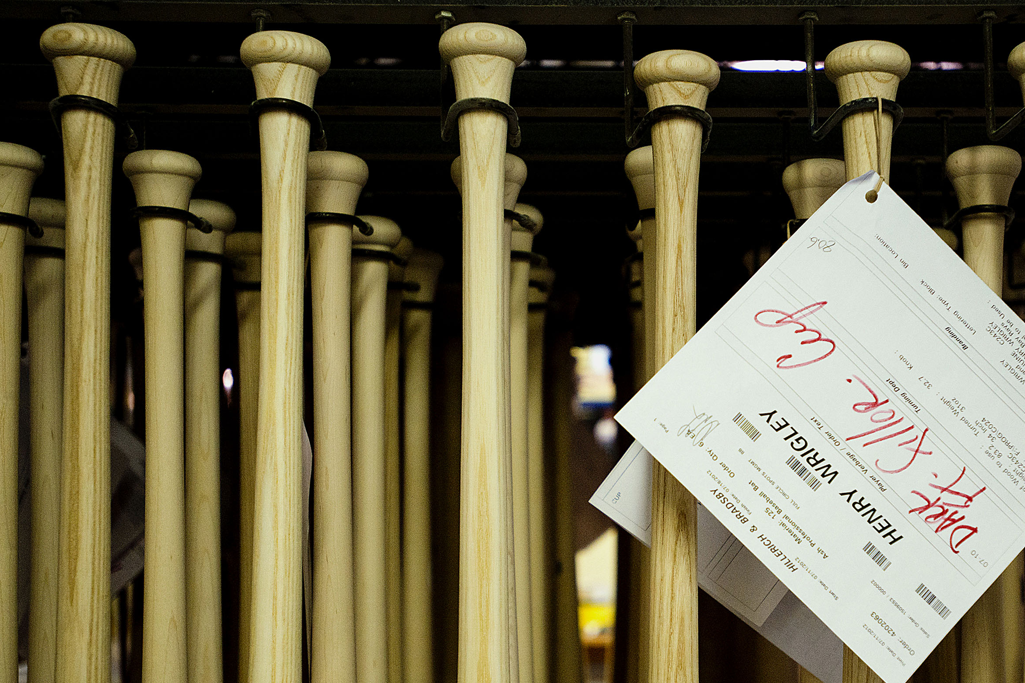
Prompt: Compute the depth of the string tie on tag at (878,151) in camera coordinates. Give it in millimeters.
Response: ~730 mm.

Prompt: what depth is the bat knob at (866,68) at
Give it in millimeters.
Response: ~726 mm.

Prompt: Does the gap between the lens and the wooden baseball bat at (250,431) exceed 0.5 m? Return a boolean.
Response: True

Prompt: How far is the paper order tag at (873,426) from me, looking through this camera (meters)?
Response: ~0.716 m.

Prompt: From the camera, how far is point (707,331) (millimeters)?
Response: ~710 mm.

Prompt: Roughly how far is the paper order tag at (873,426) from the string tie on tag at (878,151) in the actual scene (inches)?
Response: ~6.5 in.

